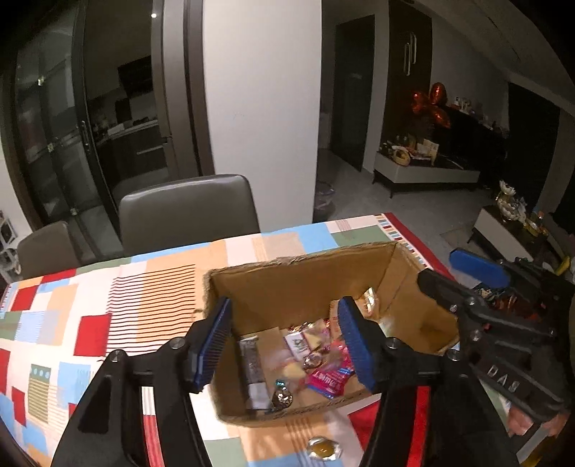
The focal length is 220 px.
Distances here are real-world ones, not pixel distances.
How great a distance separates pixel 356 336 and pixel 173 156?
1.461 m

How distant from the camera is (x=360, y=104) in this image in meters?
2.186

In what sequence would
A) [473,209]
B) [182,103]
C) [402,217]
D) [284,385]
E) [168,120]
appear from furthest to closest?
[473,209], [402,217], [168,120], [182,103], [284,385]

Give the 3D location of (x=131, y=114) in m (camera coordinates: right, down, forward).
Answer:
(-2.314, -1.969, 2.298)

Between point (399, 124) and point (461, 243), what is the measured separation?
1.401m

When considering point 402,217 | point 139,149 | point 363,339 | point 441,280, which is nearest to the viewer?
point 363,339

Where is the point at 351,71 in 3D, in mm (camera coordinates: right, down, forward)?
(845, -2209, 2086)

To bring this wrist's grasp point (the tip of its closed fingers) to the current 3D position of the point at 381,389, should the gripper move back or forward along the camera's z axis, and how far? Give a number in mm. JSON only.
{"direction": "back", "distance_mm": 66}

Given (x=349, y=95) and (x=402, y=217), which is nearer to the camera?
(x=402, y=217)

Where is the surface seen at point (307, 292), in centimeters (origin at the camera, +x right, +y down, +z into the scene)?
(2.7, 6.0, 26.6)

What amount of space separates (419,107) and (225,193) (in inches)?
93.56

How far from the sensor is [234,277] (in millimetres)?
221

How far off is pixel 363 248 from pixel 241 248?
0.285 meters

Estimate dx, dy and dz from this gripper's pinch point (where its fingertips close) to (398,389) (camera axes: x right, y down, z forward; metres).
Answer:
(0.039, 0.015, -0.074)

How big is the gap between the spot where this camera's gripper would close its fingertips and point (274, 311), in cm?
15.6

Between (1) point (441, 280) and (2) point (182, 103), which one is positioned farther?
(2) point (182, 103)

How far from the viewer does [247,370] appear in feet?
0.843

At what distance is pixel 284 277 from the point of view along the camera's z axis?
238 mm

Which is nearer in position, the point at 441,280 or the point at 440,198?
the point at 441,280

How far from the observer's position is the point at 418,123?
6.261ft

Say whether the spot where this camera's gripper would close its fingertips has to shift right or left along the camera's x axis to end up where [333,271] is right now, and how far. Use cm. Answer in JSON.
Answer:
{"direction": "right", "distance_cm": 5.7}

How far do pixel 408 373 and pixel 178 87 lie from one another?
1.326m

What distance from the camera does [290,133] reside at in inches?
42.96

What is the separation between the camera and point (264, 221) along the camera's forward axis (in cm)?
142.4

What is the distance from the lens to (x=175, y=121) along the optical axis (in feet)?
3.315

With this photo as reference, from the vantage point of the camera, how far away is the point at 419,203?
206.0 centimetres

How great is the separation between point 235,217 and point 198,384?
47.8cm
